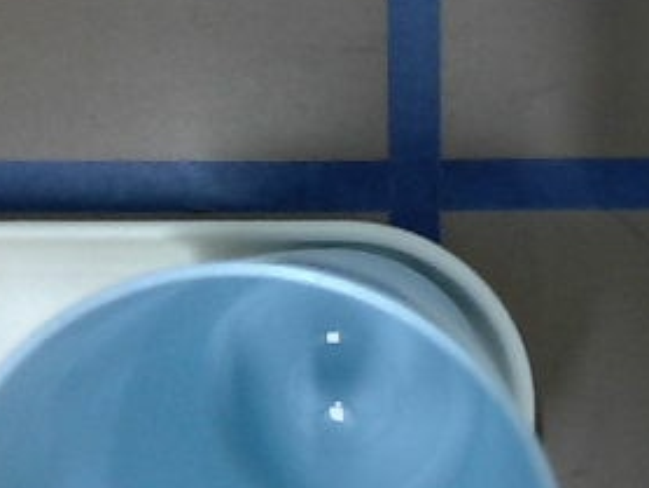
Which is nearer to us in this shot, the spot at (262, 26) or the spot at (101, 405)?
spot at (101, 405)
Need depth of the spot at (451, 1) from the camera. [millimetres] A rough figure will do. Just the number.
200
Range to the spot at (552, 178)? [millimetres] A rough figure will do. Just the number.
202
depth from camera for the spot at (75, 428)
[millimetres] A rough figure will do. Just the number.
169
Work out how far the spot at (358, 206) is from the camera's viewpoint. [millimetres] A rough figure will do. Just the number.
208
